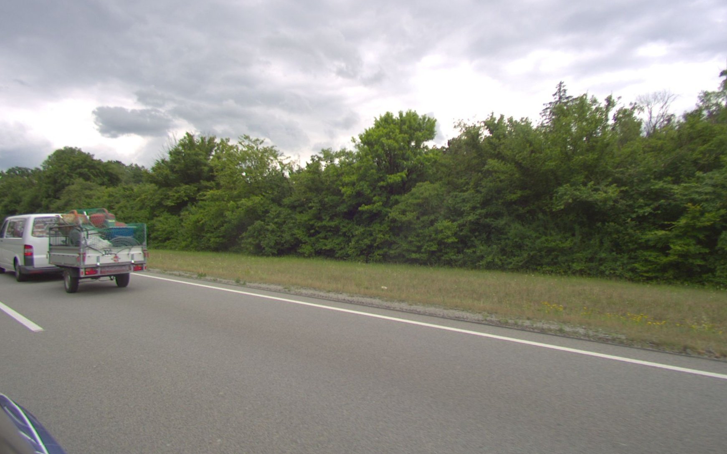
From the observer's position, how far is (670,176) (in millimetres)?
17457

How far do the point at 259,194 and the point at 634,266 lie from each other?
87.5 feet

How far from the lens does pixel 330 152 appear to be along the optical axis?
27.3 m

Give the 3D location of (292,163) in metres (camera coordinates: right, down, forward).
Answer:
(-5.71, -4.93, 33.21)

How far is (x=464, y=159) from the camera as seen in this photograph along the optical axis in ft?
79.5

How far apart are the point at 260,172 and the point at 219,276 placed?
19070 millimetres

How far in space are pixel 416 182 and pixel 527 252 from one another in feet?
28.6

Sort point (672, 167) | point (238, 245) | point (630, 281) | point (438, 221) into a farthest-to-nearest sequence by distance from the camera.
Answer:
point (238, 245) → point (438, 221) → point (672, 167) → point (630, 281)

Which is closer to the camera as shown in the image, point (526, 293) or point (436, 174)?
point (526, 293)

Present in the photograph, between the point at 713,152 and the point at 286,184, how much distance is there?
23.7 meters

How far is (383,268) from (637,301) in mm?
11368

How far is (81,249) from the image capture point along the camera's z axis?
8735 mm

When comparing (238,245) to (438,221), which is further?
(238,245)

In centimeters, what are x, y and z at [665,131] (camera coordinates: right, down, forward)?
(1326, -409, 1830)

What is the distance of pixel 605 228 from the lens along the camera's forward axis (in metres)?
16.5

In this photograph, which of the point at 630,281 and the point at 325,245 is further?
the point at 325,245

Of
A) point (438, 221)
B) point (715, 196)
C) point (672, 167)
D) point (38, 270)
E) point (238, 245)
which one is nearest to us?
point (38, 270)

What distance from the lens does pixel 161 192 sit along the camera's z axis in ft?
131

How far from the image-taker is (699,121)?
1673cm

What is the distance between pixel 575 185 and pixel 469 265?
563cm

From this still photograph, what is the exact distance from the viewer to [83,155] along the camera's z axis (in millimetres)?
70258

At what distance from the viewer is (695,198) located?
14355 mm

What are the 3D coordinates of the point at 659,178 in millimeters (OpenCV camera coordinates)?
(12009, -1926, 16930)
